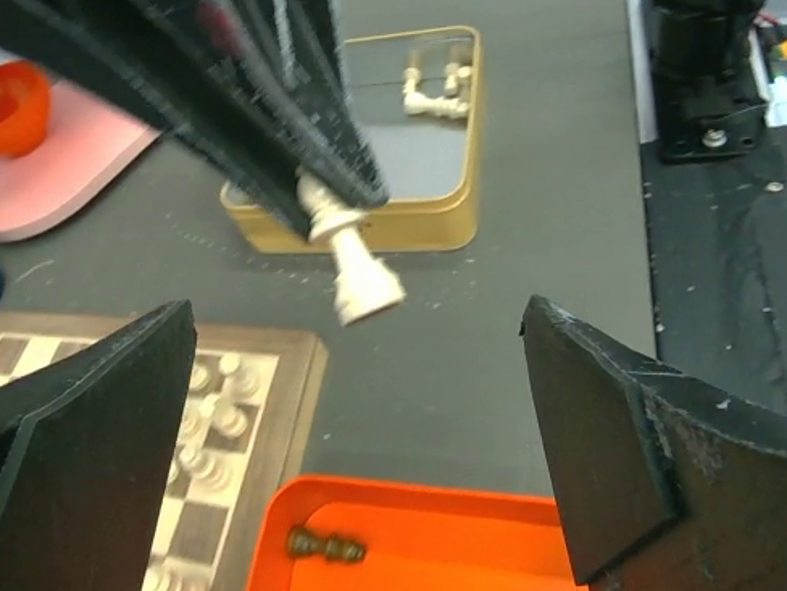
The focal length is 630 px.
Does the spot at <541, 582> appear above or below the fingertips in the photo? Below
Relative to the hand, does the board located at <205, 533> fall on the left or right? left
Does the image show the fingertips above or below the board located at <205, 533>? Above
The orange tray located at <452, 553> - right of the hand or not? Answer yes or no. Yes
